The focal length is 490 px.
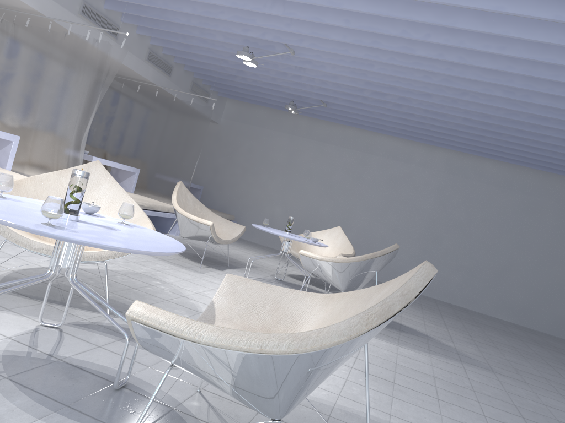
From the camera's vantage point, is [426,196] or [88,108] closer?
[88,108]

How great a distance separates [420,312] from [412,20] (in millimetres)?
3648

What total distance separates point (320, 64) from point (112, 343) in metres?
4.40

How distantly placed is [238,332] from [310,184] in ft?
26.0

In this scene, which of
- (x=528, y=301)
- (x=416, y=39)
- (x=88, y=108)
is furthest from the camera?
(x=528, y=301)

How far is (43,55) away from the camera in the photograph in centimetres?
489

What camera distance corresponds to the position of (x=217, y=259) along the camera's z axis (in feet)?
18.5

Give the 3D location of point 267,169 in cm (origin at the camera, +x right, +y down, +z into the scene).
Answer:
(-29, -79, 923)

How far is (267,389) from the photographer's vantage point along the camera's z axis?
1.25 m

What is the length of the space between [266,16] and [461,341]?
12.3 ft

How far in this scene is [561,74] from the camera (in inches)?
162

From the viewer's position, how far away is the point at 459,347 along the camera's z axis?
4.49m

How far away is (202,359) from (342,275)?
3158mm

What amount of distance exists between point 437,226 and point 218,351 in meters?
7.77

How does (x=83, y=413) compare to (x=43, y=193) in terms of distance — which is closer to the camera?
(x=83, y=413)

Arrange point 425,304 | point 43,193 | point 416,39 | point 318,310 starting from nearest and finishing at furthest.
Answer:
point 318,310
point 43,193
point 416,39
point 425,304

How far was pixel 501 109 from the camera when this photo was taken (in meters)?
5.53

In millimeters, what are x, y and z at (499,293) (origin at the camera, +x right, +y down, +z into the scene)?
(3575, 1362, 8078)

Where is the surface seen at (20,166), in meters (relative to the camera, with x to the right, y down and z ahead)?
(-2.62, -0.45, 4.88)

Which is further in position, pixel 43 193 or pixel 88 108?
pixel 88 108

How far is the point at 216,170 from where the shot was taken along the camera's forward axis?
9489 millimetres

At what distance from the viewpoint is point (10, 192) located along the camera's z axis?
265 centimetres

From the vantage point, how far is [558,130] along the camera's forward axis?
5.68 metres
